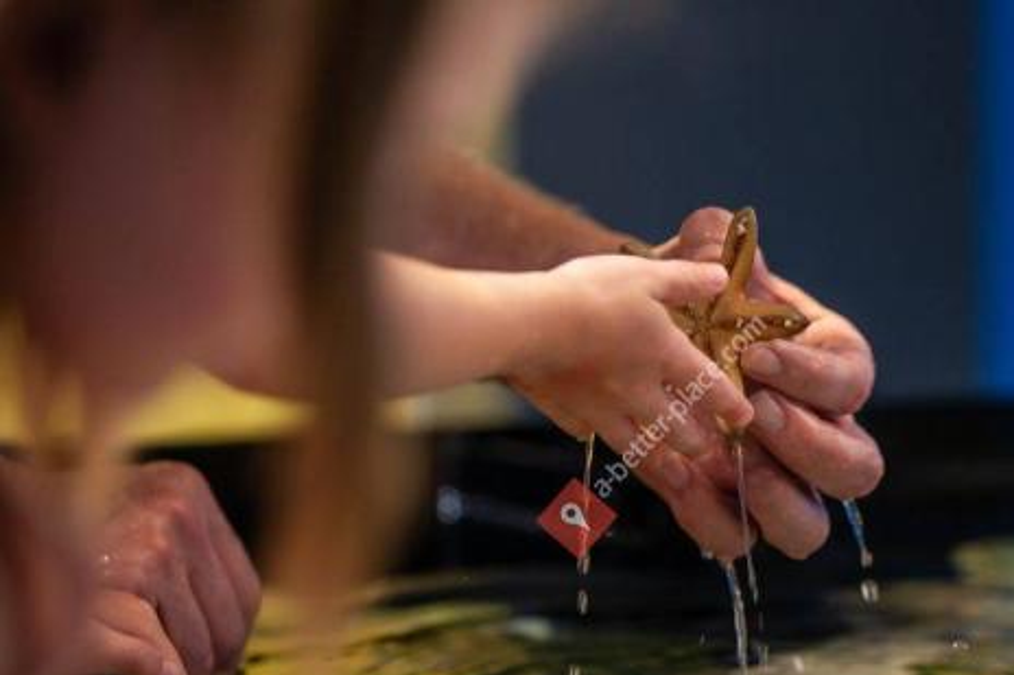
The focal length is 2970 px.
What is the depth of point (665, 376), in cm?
78.8
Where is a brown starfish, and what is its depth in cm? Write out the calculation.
Position in the image: (735, 304)
Endpoints: (735, 212), (741, 389)
Apparent size = sqrt((741 - 735)^2 + (389 - 212)^2) = 177 px
Physical size ≈ 5.0 cm
Distance = focal length * physical size / apparent size = 2970 * 5.0 / 177 = 83.9 cm
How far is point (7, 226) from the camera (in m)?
0.562
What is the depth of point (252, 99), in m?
0.556
